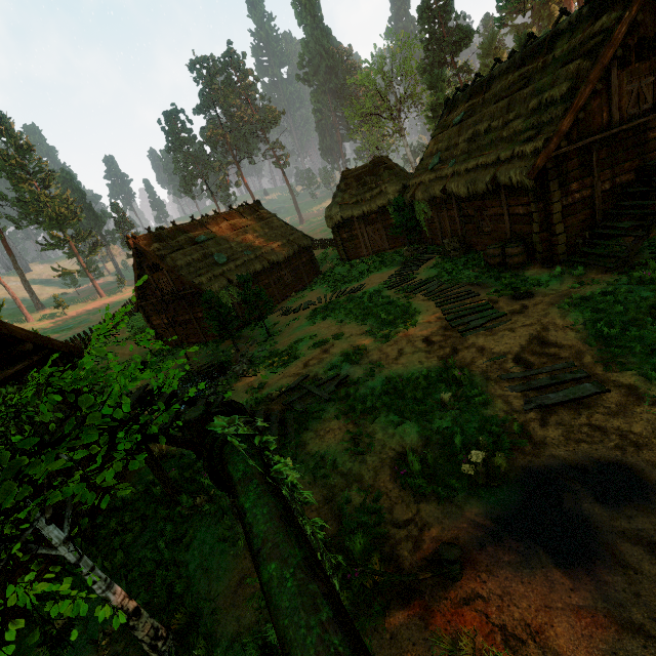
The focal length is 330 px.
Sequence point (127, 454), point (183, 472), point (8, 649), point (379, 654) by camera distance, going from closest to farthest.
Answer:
point (8, 649)
point (379, 654)
point (183, 472)
point (127, 454)

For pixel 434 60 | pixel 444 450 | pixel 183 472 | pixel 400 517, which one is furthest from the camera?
pixel 434 60

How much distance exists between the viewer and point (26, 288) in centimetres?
6178

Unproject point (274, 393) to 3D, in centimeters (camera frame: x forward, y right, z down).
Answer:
(971, -159, 193)

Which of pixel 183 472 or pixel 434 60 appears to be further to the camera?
pixel 434 60

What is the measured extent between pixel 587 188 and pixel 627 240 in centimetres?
241

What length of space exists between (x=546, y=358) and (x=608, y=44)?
10.4m

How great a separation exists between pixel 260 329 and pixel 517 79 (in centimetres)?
1750

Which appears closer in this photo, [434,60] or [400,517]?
[400,517]

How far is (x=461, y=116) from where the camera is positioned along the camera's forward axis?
1762 centimetres

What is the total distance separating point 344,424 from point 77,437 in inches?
205

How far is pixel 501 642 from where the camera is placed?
11.3ft

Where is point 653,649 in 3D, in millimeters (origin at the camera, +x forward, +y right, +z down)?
(3059, 3035, 2996)

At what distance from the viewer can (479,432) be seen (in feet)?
18.9

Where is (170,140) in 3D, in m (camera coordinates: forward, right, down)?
(65.81, -31.57, -37.53)

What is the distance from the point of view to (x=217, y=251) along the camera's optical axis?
23156mm

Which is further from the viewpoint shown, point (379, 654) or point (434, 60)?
point (434, 60)

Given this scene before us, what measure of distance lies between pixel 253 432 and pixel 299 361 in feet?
34.1

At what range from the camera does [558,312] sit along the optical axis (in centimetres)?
833

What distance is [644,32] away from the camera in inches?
412

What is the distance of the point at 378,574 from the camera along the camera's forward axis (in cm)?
348

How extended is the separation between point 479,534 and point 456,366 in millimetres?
4268

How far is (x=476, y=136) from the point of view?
51.7 feet
